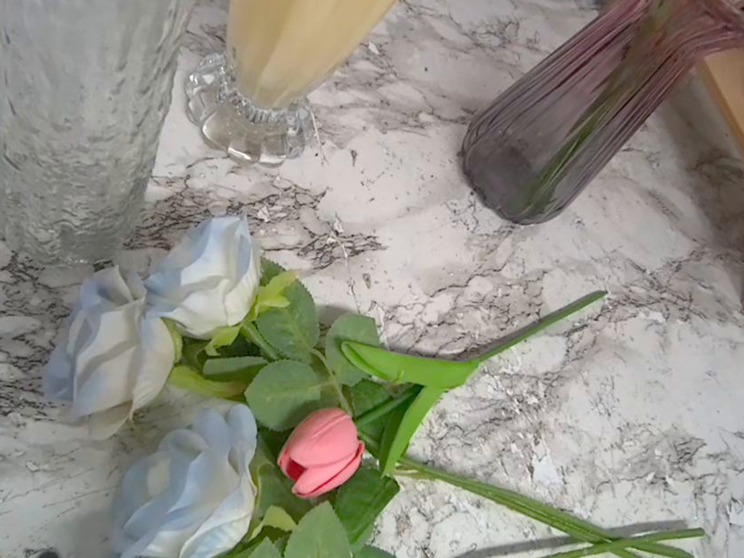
<question>When you look at this picture and think about how far things are from the camera, which would you say is nearer, the purple vase or the pink tulip bud at column 325, row 450?</question>
<answer>pink tulip bud</answer>
<question>will need to grip the pink tulip bud at column 325, row 450, how wide is it
Answer in inches. Just the number.</question>
<answer>1.5</answer>
<question>For this image, determine the depth of the broad green leaf at column 319, row 550. Answer in inches. Just the number.</question>
<answer>10.5</answer>
